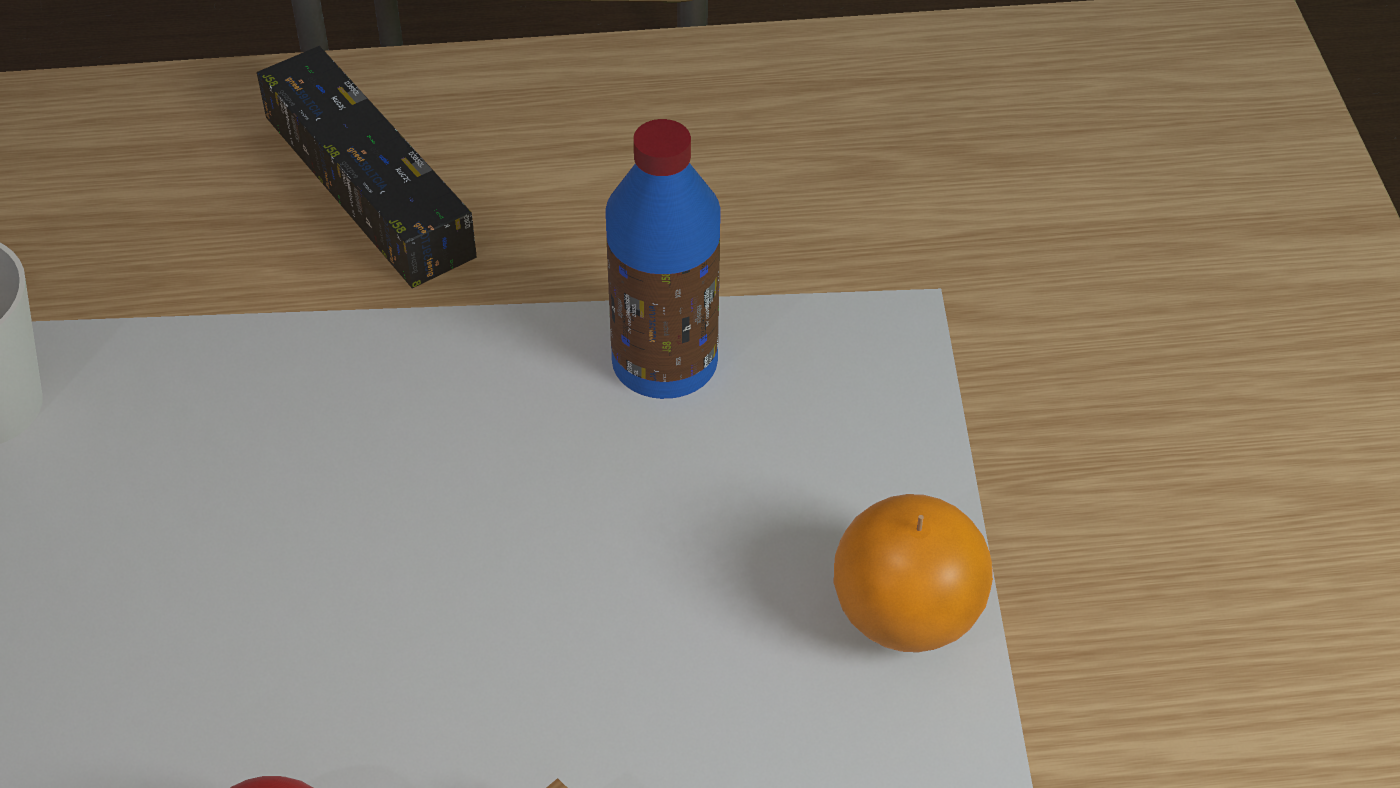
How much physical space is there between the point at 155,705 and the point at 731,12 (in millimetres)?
1757

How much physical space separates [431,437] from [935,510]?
300mm

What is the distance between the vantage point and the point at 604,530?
108.9 cm

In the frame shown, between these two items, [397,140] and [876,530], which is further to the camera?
[397,140]

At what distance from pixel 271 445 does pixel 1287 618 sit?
564 millimetres

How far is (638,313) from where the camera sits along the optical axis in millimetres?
1100

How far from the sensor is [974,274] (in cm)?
121.8

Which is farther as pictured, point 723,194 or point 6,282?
point 723,194

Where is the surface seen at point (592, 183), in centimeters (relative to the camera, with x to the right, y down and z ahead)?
(-6.8, -13.4, 126.8)

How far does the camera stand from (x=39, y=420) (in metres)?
1.138

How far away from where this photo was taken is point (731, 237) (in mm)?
1238

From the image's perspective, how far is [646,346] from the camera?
1.119 meters

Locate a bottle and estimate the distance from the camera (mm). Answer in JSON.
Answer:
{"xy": [663, 267], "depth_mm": 1069}

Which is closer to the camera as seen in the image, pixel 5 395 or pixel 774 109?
pixel 5 395

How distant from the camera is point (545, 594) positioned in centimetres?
106.1

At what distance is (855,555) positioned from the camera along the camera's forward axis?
1.003m

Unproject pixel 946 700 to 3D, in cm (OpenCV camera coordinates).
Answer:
(12.6, 15.6, 102.0)

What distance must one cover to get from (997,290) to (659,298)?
237 mm
